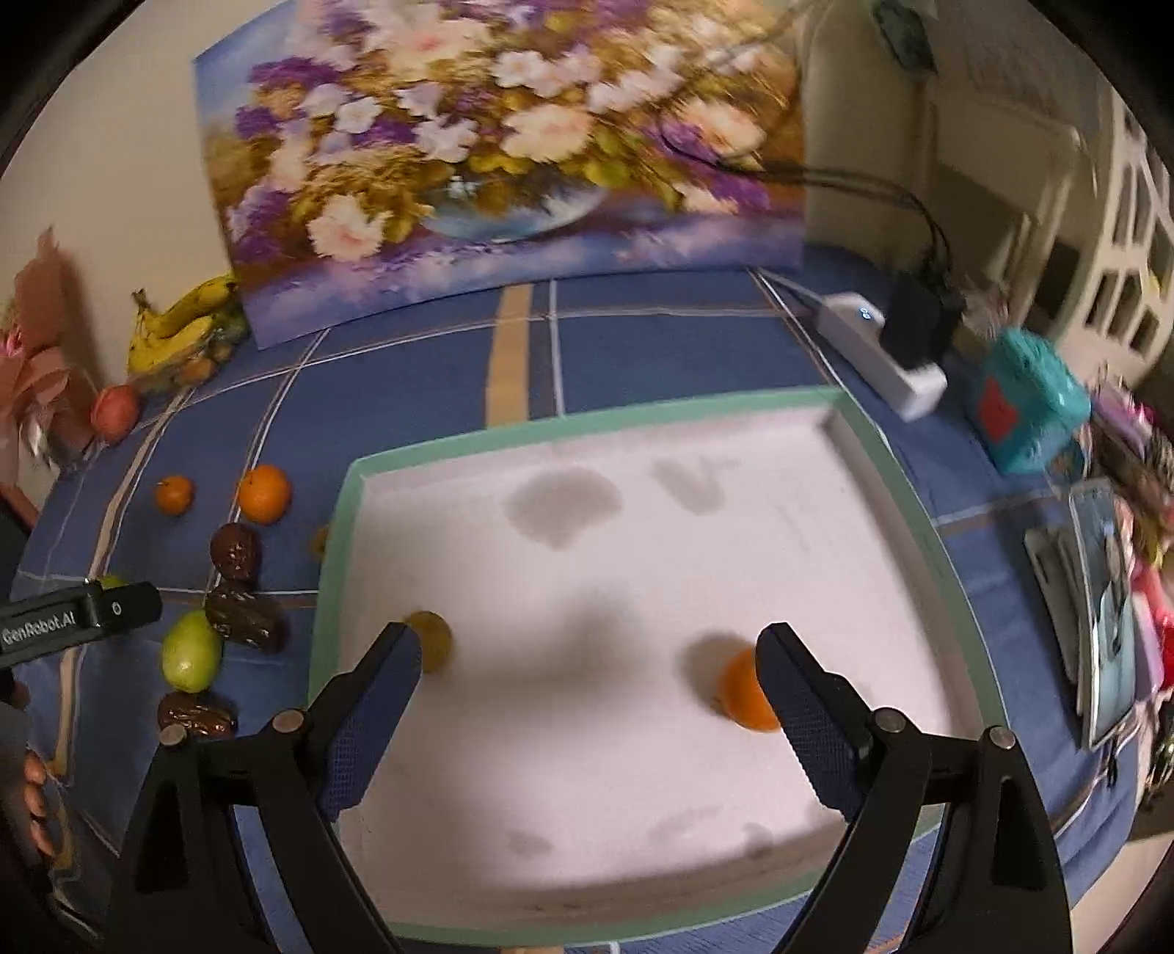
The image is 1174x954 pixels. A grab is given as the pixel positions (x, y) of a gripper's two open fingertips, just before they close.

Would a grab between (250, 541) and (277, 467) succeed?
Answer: No

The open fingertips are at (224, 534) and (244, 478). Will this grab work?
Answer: No

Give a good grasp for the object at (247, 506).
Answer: [[275, 546], [280, 459]]

